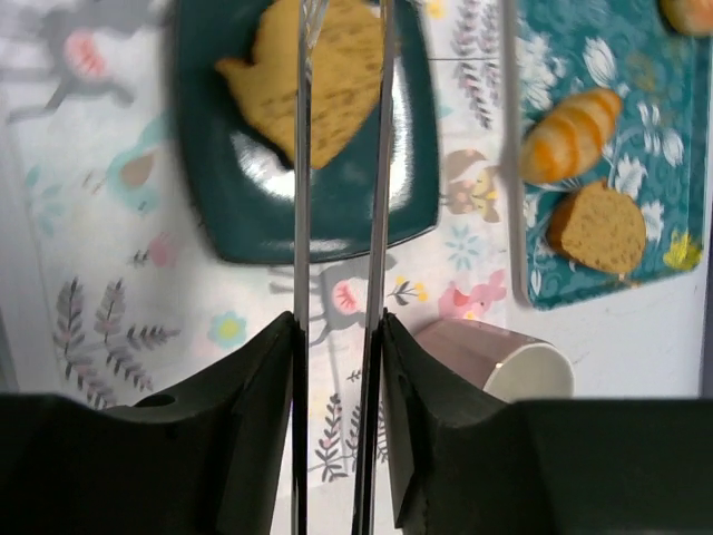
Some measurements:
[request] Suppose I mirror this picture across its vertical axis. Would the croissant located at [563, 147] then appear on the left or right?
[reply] Left
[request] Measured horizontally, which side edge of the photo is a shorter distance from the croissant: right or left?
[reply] Right
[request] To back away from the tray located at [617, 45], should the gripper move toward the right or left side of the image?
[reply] Left
